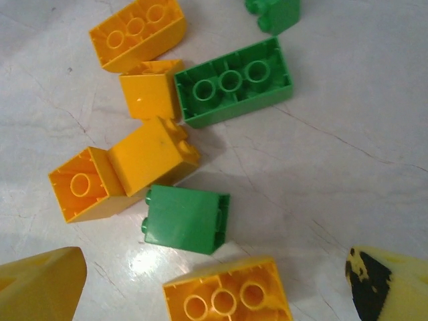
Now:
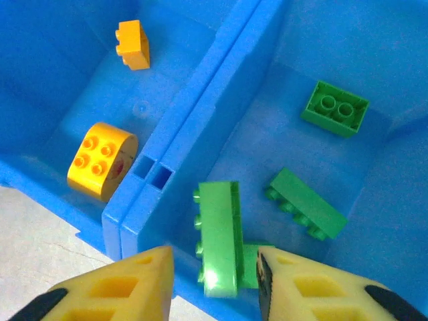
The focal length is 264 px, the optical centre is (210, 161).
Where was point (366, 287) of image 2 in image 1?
on the gripper
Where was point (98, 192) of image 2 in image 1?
out of view
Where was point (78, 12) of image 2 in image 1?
out of view
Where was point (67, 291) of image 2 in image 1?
on the gripper
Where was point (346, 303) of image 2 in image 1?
on the gripper
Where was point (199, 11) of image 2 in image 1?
out of view
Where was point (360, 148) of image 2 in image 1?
out of view
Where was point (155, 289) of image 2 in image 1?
on the gripper
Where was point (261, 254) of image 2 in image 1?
on the gripper
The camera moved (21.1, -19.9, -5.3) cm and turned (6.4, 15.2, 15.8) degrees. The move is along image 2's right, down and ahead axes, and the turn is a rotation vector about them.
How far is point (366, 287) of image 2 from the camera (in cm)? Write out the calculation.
Match in image 1: it moves with the camera, so can't triangulate
Depth by eye ≈ 6.2 cm
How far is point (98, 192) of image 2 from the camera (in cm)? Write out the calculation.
Match in image 1: out of view, so can't triangulate
Depth by eye ≈ 20.9 cm
